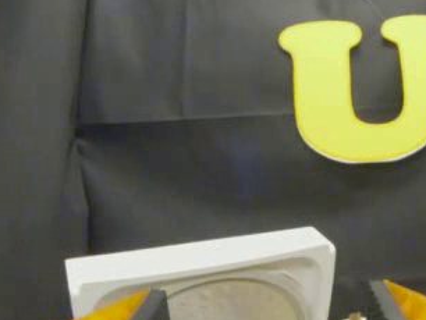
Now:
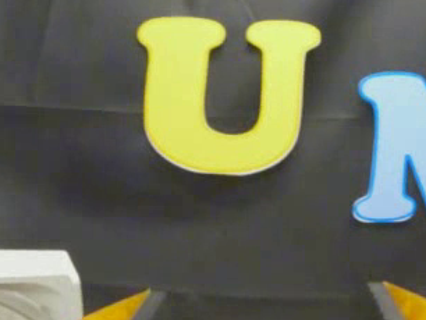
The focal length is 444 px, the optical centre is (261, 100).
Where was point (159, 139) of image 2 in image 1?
[312, 136]
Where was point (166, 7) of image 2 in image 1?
[301, 14]
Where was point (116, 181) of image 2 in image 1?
[271, 180]
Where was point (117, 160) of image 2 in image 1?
[271, 160]
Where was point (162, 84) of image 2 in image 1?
[309, 84]
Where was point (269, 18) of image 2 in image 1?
[398, 15]
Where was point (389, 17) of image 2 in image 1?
out of view
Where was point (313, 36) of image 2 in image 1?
out of view
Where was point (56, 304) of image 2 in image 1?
[309, 275]
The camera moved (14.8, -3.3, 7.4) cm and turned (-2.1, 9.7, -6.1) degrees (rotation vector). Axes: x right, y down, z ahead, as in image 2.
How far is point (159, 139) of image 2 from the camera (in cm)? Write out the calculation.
Same point in image 1: (312, 136)
Lens distortion: too large to triangulate
Depth by eye ≈ 85.5 cm
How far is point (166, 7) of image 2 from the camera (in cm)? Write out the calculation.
Same point in image 1: (301, 14)
Lens distortion: too large to triangulate
Depth by eye ≈ 90.3 cm
